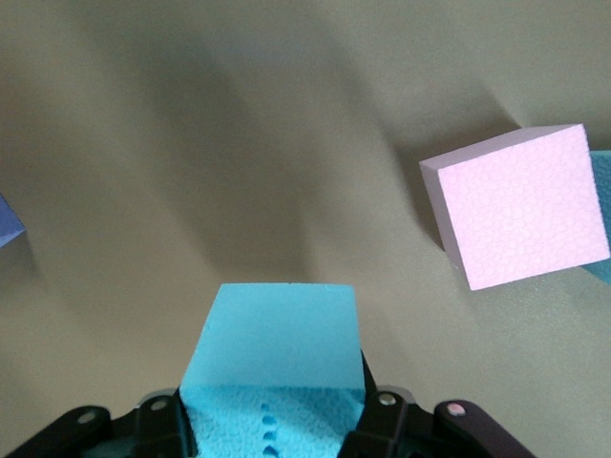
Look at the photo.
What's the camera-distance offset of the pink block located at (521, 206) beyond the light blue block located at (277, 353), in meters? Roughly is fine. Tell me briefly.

0.04 m.

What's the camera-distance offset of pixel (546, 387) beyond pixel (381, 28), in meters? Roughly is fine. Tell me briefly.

0.04 m.

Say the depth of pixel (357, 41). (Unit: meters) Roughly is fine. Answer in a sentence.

It's roughly 0.21 m from the lens.

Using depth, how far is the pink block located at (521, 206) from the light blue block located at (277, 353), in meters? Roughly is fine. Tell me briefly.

0.12 m or so.

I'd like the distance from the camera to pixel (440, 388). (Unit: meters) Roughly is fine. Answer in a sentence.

Its depth is about 0.25 m.

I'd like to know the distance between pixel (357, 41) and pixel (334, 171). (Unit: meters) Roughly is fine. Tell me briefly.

Around 0.08 m.

